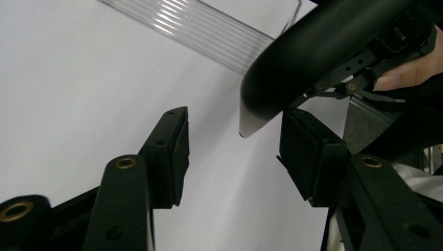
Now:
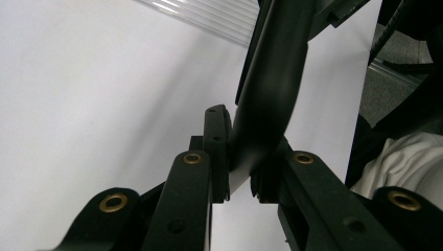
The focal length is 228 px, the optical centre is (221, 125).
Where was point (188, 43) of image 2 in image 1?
[186, 64]
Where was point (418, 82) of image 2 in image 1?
[393, 118]
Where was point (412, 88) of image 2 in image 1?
[388, 123]
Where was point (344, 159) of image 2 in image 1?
hidden
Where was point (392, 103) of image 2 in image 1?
[371, 136]
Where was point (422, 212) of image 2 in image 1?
on the gripper
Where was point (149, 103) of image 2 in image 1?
[144, 118]
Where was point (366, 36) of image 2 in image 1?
hidden
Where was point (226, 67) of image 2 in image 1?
[220, 90]
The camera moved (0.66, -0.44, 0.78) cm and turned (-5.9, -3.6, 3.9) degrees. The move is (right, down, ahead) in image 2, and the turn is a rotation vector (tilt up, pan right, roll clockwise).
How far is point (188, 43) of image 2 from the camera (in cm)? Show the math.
Match in image 1: (186, 64)
Lens distortion: small
Without the rotation = (186, 64) rotated by (5.9, 3.6, -3.9) degrees = (195, 41)
Disparity in x = 195 − 188 = 7 px, too small to triangulate
Depth ≈ 27.3 cm
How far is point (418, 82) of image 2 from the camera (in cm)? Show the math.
Match in image 1: (393, 118)
Lens distortion: small
Without the rotation = (393, 118) rotated by (5.9, 3.6, -3.9) degrees = (417, 80)
Disparity in y = 80 − 82 = -2 px, too small to triangulate
Depth ≈ 125.1 cm
